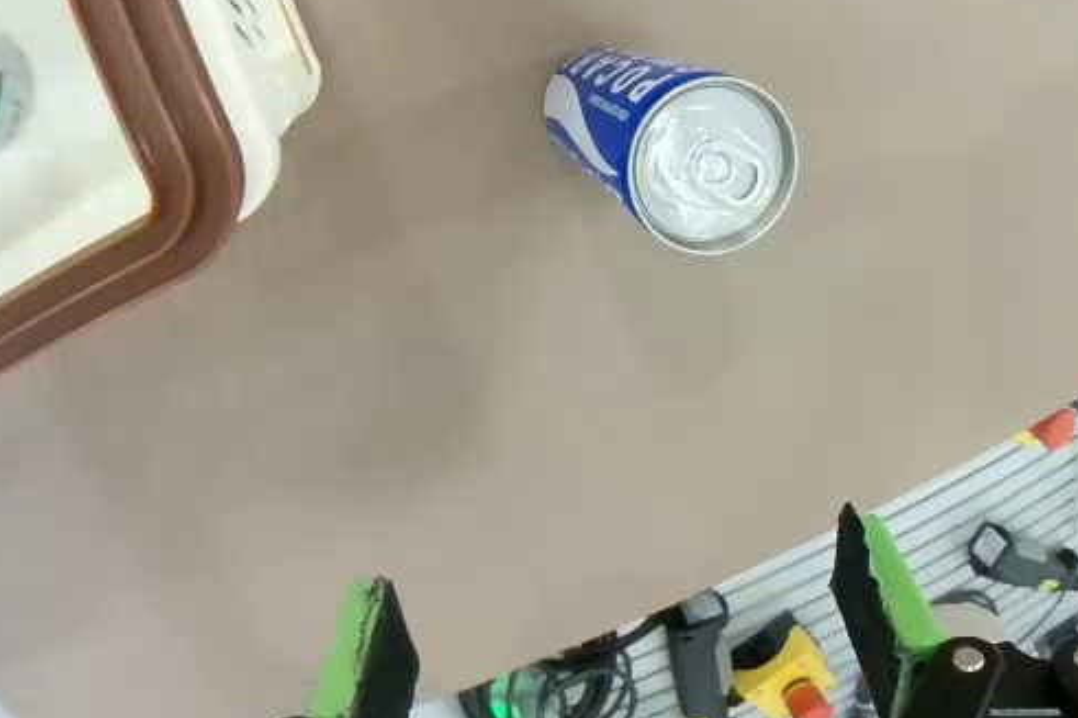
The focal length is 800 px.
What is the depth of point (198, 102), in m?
0.116
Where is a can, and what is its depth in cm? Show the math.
Location: (692, 146)
Opposite edges: (618, 196), (728, 76)
Span in pixels = sqrt((728 - 618)^2 + (196 - 76)^2) = 163 px
Actual span: about 4.6 cm
Depth = focal length * actual span / span in pixels = 800 * 4.6 / 163 = 22.6 cm
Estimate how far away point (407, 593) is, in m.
0.424
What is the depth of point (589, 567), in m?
0.444
